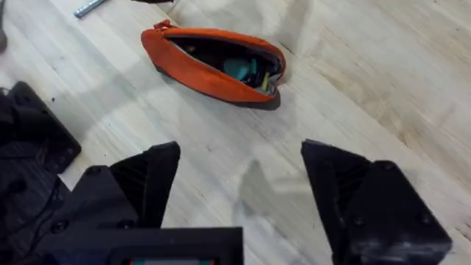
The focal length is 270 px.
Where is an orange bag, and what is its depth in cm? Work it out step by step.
Position in the image: (224, 62)
Edge pixels: (144, 47), (278, 78)
Span in pixels = √((278 − 144)² + (78 − 47)²) = 138 px
Real span ≈ 22.2 cm
Distance from the camera = focal length × real span / span in pixels = 270 × 22.2 / 138 = 43.4 cm
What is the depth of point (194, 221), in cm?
44.5
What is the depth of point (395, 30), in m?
0.411
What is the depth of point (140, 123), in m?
0.482
